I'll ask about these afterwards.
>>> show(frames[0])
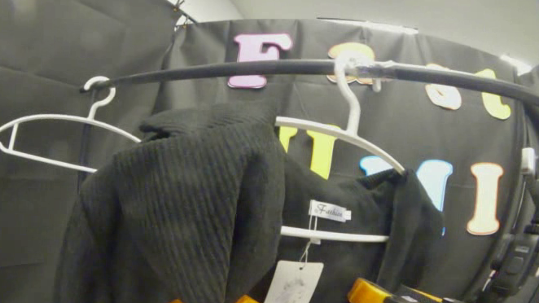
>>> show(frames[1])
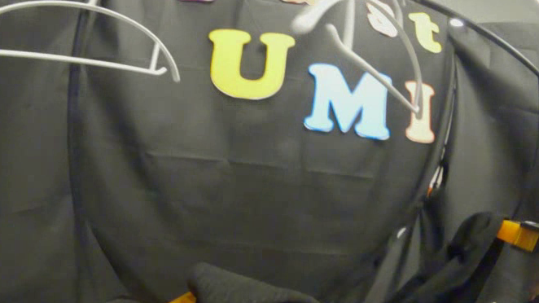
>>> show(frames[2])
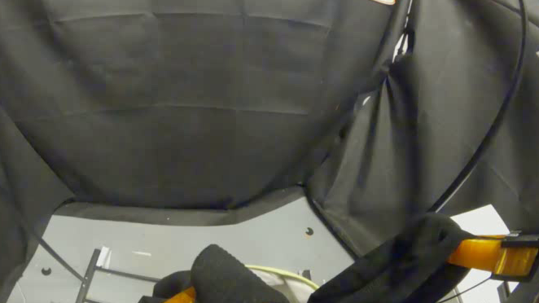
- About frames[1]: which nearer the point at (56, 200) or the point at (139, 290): the point at (56, 200)
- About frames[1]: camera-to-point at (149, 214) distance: 0.91m
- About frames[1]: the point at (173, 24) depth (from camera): 0.92m
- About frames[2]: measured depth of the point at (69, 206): 0.90m
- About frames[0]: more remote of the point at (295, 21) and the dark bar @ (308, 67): the point at (295, 21)
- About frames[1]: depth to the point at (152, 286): 0.99m
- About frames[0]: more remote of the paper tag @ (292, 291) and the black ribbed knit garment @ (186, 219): the paper tag
